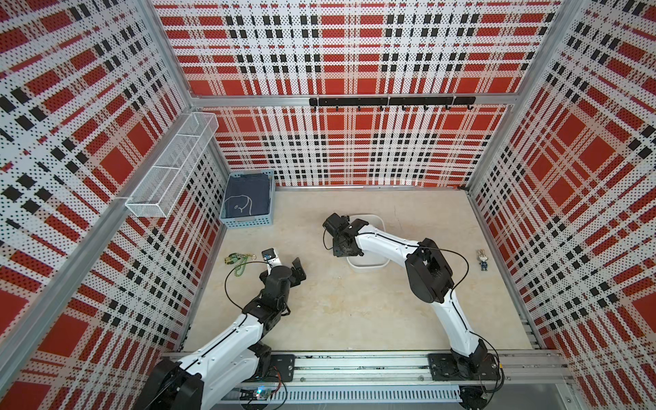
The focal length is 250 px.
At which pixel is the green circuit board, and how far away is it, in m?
(263, 394), 0.698 m
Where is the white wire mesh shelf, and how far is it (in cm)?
(158, 193), 70.2 cm
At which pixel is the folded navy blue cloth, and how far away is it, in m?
(246, 195), 1.096 m
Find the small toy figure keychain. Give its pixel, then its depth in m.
(482, 257), 0.964 m
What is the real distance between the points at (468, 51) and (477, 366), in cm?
93.3
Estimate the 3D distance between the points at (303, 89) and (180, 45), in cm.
39.7
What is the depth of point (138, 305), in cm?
69.2
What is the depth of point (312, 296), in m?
0.90
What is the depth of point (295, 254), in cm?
100.3
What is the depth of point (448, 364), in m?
0.75
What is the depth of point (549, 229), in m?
0.81
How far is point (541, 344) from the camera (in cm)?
83.4
